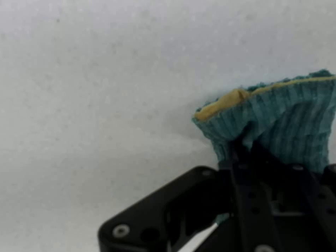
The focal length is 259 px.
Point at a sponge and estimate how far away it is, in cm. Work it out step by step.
Pixel: (302, 120)
Edge pixels: (199, 107), (332, 122)
Size in the image = sqrt((332 - 199)**2 + (122 - 107)**2) = 134 px
Physical size ~ 7.5 cm
Depth = focal length * physical size / size in the image = 259 * 7.5 / 134 = 14.5 cm
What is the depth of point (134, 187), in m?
0.203
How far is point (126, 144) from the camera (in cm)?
18.4
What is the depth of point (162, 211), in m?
0.093
